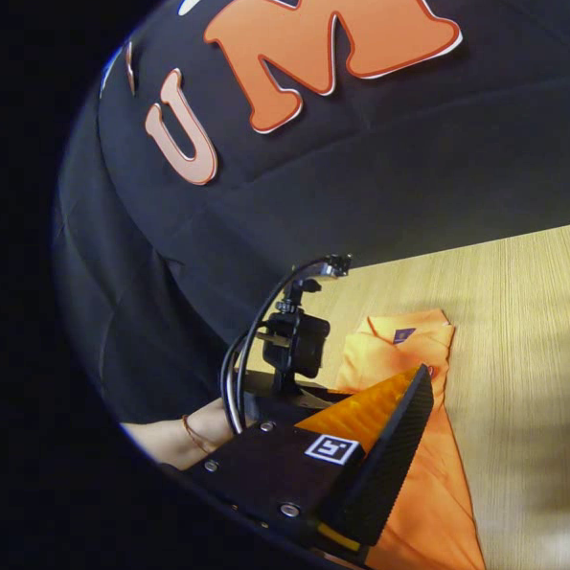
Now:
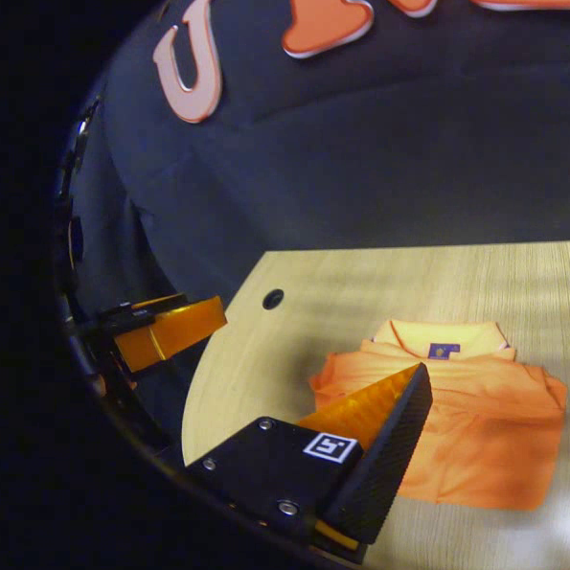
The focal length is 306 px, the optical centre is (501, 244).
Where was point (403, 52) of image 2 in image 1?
[330, 119]
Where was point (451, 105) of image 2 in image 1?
[373, 150]
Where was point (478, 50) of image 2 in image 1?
[375, 109]
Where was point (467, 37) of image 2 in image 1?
[365, 102]
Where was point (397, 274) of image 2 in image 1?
[376, 284]
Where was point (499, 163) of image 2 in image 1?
[422, 185]
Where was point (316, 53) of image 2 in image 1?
[275, 129]
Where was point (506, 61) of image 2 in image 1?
[396, 112]
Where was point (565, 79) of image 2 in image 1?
[440, 113]
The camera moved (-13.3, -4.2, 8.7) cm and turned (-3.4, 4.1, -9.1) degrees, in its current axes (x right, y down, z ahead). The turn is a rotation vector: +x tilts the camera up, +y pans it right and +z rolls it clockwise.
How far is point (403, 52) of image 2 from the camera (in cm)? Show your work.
Same point in image 1: (330, 119)
Lens distortion: too large to triangulate
Depth by eye ≈ 23.3 cm
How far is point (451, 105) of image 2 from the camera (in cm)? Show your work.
Same point in image 1: (373, 150)
Lens distortion: too large to triangulate
Depth by eye ≈ 28.8 cm
